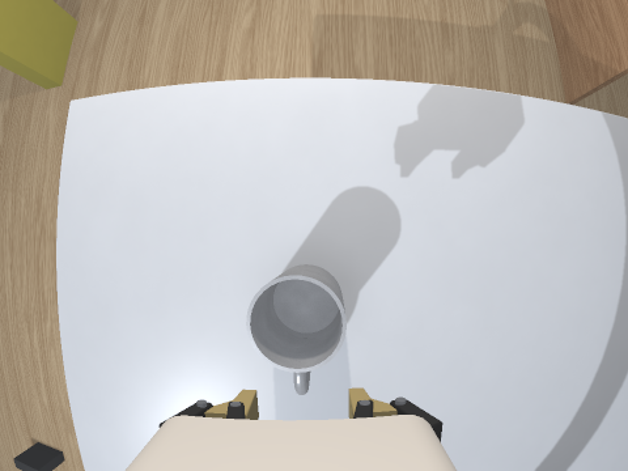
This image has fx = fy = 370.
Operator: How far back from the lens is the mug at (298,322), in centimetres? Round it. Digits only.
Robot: 36
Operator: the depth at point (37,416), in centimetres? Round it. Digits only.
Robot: 137
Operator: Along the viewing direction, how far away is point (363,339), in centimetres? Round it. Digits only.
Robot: 36
